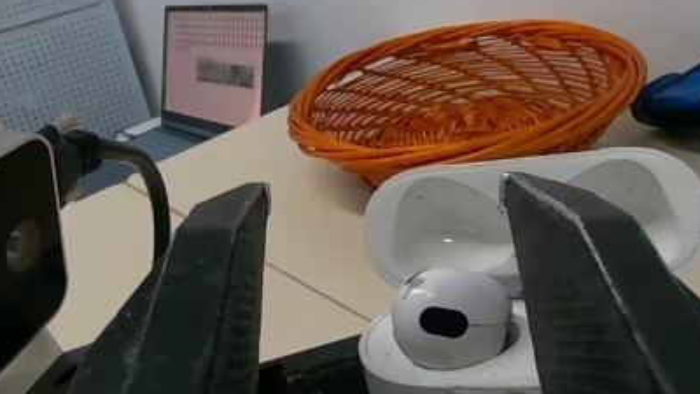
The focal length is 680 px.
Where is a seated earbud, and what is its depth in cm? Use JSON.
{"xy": [443, 316], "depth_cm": 10.0}
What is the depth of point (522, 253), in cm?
9.4
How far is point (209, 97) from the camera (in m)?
1.08
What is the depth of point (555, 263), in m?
0.08
